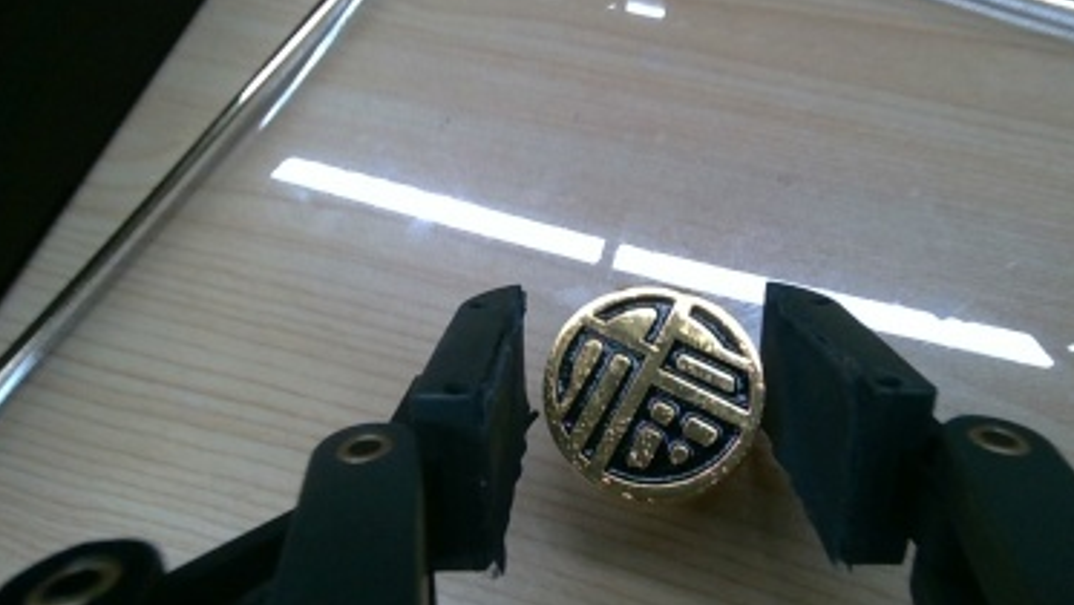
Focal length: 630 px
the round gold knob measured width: 2.9 cm.
